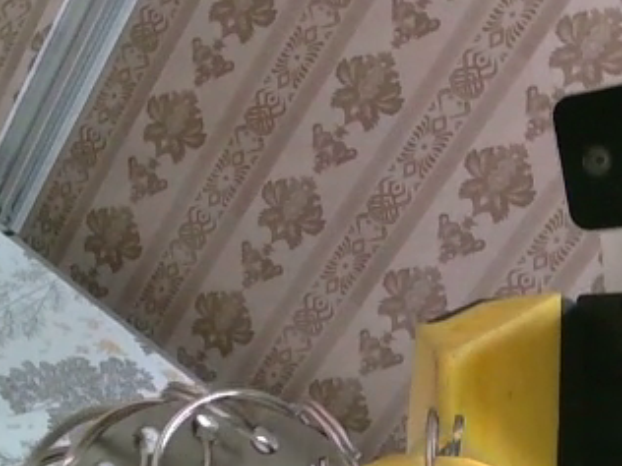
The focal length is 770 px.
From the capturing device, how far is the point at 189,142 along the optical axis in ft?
2.463

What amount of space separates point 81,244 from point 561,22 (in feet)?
1.701

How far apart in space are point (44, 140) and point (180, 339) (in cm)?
23.7

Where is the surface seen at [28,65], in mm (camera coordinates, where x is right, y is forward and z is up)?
(-260, 748, 156)

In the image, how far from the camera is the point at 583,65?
60.9cm

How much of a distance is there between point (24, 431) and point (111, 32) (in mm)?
377

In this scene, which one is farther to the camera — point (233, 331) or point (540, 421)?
point (233, 331)

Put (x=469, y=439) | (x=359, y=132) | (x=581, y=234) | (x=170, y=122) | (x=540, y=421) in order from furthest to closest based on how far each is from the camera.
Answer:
(x=170, y=122), (x=359, y=132), (x=581, y=234), (x=540, y=421), (x=469, y=439)

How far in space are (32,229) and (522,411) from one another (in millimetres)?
743

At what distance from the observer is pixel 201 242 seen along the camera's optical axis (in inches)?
30.18

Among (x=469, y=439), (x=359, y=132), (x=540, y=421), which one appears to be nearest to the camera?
(x=469, y=439)

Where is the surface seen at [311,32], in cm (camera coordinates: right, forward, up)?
(0.2, 68.7, 18.0)

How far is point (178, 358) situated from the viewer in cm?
80.1

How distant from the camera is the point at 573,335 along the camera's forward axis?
0.202 meters

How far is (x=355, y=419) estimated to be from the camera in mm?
743

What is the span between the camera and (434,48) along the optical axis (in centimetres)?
65.0

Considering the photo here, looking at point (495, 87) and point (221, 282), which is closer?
point (495, 87)

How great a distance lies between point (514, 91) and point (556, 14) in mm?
71

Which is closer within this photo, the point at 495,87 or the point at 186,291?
the point at 495,87

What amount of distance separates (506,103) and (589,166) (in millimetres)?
444

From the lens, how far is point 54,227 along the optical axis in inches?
32.45

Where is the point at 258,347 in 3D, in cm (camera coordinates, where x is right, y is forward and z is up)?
(-4.9, 76.6, -11.1)

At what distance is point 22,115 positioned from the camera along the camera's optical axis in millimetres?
775
